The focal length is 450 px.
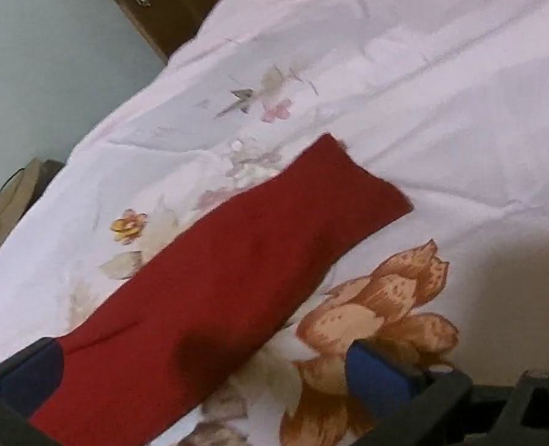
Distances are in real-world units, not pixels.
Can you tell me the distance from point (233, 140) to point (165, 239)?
80mm

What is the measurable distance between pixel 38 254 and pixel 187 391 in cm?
24.3

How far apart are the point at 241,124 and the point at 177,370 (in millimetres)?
176

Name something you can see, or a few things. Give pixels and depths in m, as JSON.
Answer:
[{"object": "sheet", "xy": [494, 67], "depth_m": 0.191}]

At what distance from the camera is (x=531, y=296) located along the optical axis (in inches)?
4.88

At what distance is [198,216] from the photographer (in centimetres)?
25.0

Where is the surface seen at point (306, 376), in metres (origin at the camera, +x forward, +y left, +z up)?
(0.148, -0.012, -0.052)

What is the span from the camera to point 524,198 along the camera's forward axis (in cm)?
14.6

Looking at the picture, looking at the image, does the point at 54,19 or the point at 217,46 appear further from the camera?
the point at 54,19

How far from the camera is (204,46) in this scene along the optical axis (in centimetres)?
45.1

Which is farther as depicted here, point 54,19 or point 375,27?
point 54,19

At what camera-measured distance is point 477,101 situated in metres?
0.187

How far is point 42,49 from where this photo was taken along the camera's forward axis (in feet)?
3.166

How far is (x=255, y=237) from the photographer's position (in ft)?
0.656

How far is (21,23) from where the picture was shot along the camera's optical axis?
35.98 inches

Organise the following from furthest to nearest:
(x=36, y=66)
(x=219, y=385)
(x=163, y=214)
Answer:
(x=36, y=66)
(x=163, y=214)
(x=219, y=385)

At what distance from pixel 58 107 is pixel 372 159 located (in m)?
1.047

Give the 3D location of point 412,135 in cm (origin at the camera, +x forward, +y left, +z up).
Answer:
(19.6, -6.3, 3.9)
